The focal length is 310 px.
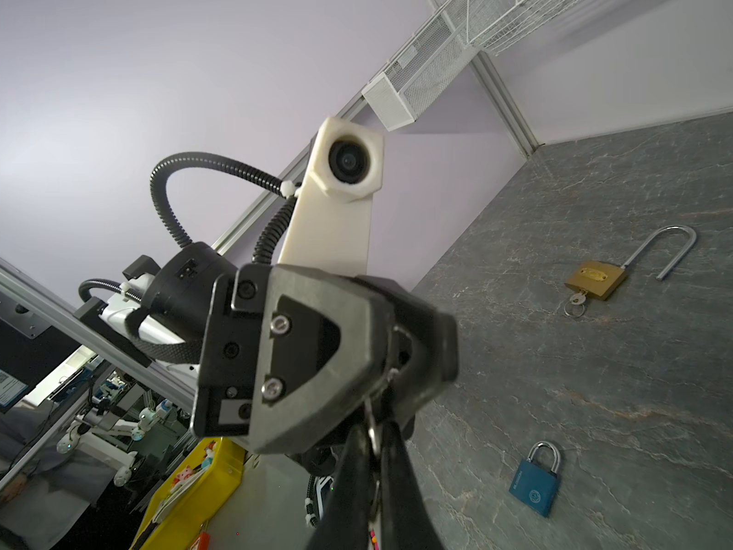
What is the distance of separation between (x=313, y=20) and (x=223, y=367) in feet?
2.435

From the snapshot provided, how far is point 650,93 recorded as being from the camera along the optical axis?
0.519 meters

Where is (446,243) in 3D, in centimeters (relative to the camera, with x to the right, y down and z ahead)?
(21.4, -8.0, 81.1)

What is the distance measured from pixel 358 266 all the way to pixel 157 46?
0.719 meters

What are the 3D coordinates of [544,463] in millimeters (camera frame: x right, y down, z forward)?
(188, 186, 328)

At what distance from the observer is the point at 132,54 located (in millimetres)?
583

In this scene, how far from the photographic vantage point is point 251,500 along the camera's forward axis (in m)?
0.671

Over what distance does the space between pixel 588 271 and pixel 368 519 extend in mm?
469

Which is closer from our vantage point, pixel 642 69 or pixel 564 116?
pixel 642 69

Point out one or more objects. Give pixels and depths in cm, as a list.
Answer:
- blue padlock [534,480]: 31.2 cm
- yellow bin [194,480]: 71.6 cm
- brass padlock [593,281]: 40.2 cm
- small metal key [373,429]: 8.8 cm

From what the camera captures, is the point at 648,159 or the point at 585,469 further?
the point at 648,159

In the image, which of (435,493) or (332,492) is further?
(435,493)

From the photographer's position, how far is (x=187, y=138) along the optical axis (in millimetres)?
631

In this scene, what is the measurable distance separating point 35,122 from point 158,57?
245 millimetres

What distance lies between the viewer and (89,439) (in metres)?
1.067

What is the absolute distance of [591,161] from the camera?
58.4 cm

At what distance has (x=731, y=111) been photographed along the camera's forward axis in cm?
43.1

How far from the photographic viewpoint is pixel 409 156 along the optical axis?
2.462 ft
